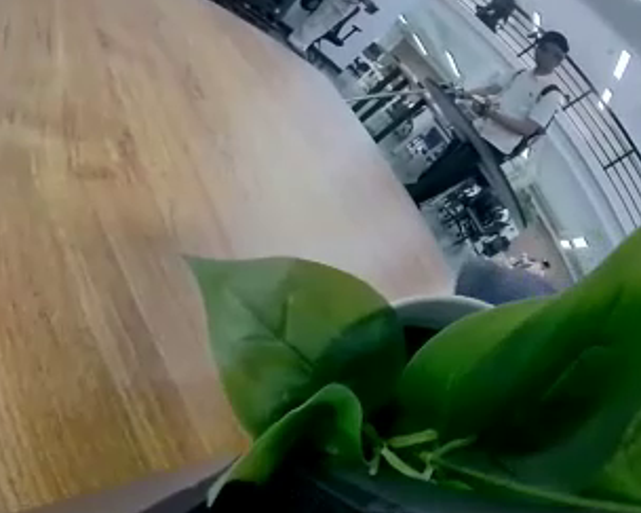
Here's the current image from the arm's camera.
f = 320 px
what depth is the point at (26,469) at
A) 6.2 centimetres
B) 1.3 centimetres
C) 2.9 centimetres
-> A) 6.2 centimetres
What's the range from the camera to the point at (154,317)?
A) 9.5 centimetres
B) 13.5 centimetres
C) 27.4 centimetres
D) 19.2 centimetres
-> B) 13.5 centimetres
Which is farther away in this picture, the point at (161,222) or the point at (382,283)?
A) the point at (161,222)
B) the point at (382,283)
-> B) the point at (382,283)
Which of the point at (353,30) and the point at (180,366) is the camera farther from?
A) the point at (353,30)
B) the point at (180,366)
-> A) the point at (353,30)
